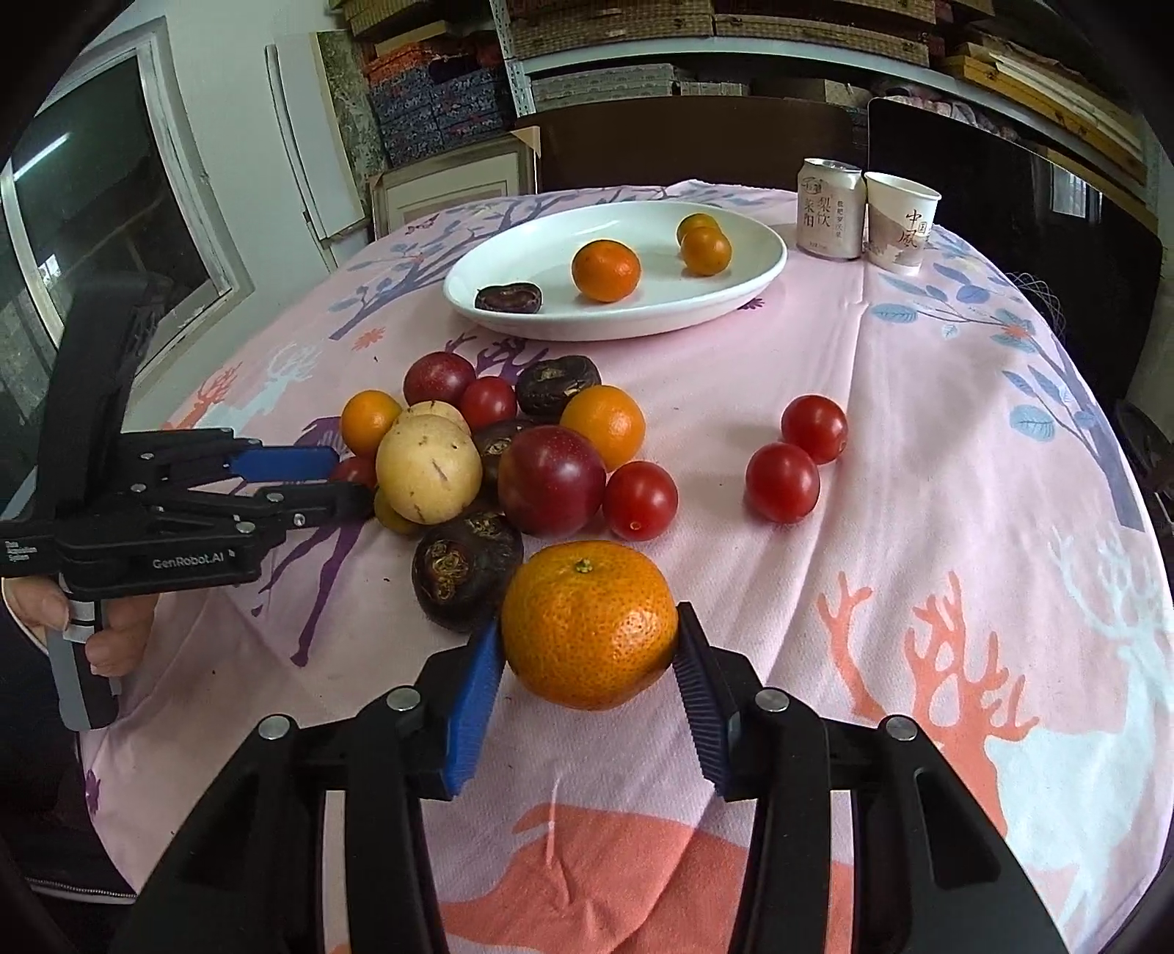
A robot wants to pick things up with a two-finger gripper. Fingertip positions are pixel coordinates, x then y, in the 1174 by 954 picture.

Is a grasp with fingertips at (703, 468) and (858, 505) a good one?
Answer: Yes

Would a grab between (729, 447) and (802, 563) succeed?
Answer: Yes

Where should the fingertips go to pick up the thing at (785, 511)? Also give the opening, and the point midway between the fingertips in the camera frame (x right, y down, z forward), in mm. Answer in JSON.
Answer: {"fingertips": [[728, 475], [831, 514]], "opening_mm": 45, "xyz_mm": [74, -3, 166]}

